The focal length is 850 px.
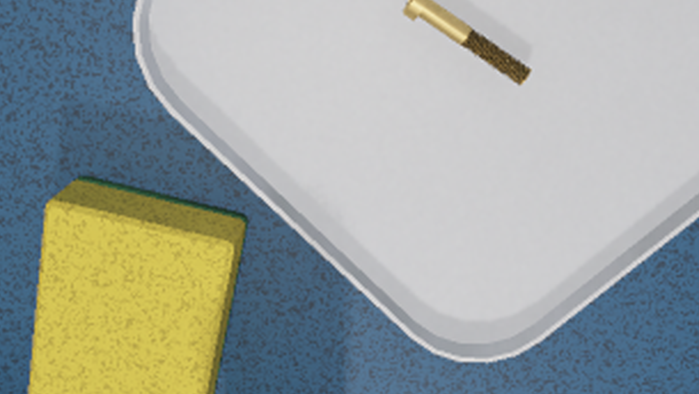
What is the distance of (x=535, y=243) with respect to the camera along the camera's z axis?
13.64 inches

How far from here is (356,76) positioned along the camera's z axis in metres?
0.330

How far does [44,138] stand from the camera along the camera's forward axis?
0.351 meters

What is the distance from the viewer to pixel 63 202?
325mm

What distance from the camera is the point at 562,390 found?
0.372 m

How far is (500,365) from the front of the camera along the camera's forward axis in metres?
0.370

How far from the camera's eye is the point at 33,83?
344 mm

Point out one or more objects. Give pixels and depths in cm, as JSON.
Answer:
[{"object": "sponge", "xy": [131, 319], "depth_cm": 33.7}, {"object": "tray", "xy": [441, 143], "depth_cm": 33.6}, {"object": "bolt", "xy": [464, 35], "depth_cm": 31.1}]
